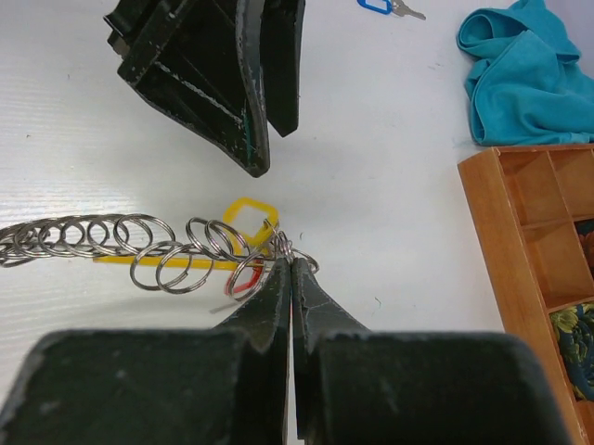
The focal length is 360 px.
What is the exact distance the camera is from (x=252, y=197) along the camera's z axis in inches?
12.42

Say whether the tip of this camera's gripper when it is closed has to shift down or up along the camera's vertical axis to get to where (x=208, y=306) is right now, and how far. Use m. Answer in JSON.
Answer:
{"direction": "down", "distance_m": 0.047}

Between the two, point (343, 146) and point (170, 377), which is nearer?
point (170, 377)

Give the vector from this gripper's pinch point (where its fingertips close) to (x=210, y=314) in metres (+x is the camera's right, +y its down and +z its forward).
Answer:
(-0.065, 0.054, 0.130)

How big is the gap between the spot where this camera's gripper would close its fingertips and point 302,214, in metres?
0.181

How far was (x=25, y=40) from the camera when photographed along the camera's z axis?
11.01 inches

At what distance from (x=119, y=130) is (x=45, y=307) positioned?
0.142 meters

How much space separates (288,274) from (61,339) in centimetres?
9.1

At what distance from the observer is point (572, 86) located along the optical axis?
44.4 cm

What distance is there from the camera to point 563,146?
1.368 ft

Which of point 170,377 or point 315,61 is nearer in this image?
point 170,377

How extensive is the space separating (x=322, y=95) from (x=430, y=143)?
0.136 meters

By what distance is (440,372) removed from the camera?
0.031 m

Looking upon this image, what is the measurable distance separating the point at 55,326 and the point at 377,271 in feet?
0.855

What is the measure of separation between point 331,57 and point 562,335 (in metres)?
0.356

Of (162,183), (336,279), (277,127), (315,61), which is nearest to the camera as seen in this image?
(277,127)

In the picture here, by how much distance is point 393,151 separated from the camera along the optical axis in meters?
0.385

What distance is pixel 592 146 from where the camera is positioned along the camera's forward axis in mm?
434

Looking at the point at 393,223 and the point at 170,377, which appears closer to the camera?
the point at 170,377

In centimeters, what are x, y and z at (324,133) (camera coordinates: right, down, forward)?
(2.7, -9.0, 35.9)

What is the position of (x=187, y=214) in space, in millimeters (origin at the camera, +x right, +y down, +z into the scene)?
(-88, -7, 291)

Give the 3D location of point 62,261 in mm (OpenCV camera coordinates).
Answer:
(-165, 27, 253)

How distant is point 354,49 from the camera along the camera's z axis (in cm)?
40.0

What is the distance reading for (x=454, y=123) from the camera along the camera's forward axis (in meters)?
0.429

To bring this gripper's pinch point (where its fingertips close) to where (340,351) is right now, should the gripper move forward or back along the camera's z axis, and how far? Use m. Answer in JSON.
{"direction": "back", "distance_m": 0.117}

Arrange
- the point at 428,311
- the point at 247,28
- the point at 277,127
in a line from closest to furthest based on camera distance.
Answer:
the point at 247,28 → the point at 277,127 → the point at 428,311

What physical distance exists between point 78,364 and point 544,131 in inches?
21.09
